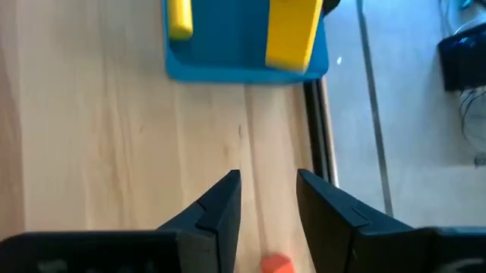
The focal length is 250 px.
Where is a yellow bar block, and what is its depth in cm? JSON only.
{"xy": [184, 34], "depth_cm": 27.4}
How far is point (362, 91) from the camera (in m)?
1.707
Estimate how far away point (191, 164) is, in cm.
27.9
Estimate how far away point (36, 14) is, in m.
0.229
